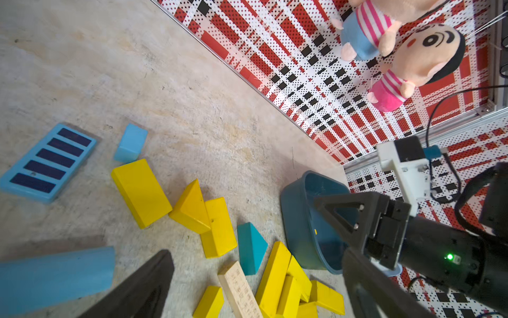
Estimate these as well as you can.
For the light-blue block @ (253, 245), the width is 1.5 inches.
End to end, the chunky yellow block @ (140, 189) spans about 2.4 inches.
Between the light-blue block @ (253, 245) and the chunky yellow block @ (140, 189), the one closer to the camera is the chunky yellow block.
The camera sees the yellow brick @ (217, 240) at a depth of 7.9 inches.
